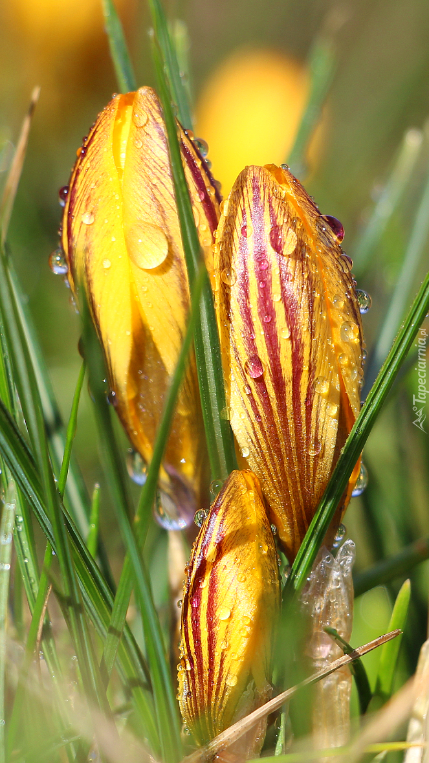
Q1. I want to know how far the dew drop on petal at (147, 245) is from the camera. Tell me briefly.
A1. 2.4 inches or so.

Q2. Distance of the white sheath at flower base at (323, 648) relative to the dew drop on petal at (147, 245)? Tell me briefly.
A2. roughly 1.2 inches

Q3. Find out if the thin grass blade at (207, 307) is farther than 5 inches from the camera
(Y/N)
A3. N.

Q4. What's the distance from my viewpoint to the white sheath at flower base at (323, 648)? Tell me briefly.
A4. 2.5 inches.

